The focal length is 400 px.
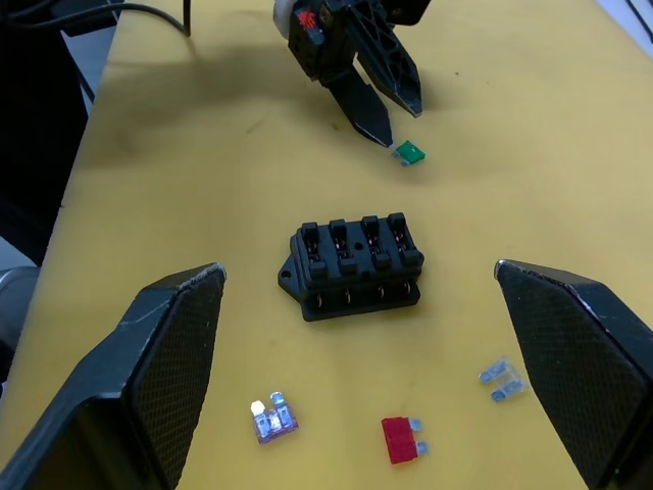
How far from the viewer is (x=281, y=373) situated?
0.195 meters

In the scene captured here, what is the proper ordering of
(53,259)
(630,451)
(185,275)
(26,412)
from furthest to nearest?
(53,259)
(26,412)
(185,275)
(630,451)

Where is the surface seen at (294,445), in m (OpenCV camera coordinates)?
(-0.015, 0.090, 0.176)

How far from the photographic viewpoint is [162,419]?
0.215ft

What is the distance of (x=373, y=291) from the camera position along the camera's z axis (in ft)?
0.691

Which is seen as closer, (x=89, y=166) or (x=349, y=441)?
(x=349, y=441)

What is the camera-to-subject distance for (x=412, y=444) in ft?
0.575

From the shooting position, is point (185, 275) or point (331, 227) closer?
point (185, 275)

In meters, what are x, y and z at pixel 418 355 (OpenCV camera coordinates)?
(0.047, 0.059, 0.206)

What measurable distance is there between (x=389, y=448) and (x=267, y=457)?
0.054m

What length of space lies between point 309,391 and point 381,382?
3.5cm

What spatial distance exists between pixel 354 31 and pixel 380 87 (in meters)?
0.038

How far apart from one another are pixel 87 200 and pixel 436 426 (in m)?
0.239

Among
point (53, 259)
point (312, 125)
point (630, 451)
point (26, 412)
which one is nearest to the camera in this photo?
point (630, 451)

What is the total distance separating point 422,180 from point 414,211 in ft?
0.095

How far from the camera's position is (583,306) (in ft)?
0.233

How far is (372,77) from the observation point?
25.8 cm

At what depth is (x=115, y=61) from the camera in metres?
0.330

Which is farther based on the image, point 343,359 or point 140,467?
point 343,359

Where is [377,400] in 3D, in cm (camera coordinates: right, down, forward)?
(2.4, 7.6, 19.1)

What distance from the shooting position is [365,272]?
0.199m

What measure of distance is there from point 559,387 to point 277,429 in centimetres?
12.9

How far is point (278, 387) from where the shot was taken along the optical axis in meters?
0.191
